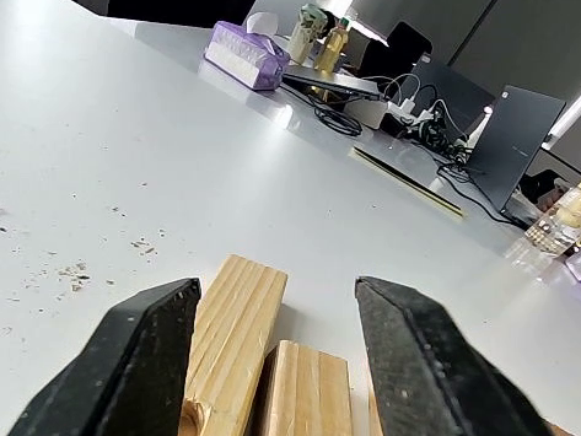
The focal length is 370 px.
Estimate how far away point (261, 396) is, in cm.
14.7
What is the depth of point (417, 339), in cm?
6.5
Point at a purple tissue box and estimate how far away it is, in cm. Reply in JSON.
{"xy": [251, 58], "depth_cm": 57.2}
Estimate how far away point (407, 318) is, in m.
0.070
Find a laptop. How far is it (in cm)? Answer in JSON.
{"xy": [516, 140], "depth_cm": 82.7}
